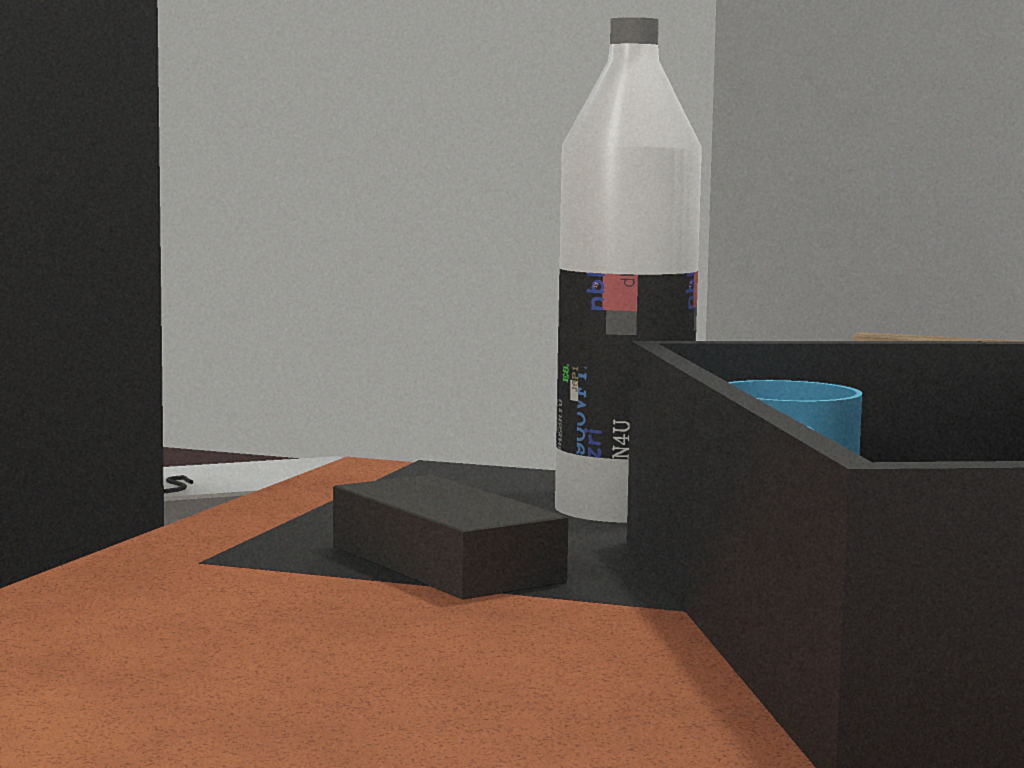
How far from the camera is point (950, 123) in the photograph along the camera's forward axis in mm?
4866

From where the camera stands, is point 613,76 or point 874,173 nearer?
point 613,76

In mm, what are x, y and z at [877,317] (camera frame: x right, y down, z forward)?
(1100, -200, 5216)

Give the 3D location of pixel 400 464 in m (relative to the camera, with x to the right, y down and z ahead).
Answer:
(-0.081, 0.059, 1.265)

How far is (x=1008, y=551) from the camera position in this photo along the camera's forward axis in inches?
24.86

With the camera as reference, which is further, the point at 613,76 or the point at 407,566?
the point at 613,76

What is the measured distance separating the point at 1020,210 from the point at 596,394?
380.2cm

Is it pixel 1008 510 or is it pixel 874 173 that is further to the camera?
pixel 874 173

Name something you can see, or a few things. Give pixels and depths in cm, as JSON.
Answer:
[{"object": "box", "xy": [451, 535], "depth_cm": 89.6}]

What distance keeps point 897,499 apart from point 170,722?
0.302 metres

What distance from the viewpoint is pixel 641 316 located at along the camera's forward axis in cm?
106.4

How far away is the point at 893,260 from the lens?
513.2 cm

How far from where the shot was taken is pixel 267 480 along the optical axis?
2458 mm

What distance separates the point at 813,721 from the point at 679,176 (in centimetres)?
47.4

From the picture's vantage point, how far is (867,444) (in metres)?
1.026

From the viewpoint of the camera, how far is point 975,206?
4783 mm

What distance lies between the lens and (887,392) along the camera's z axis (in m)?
1.023

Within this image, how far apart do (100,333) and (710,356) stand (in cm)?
49.2
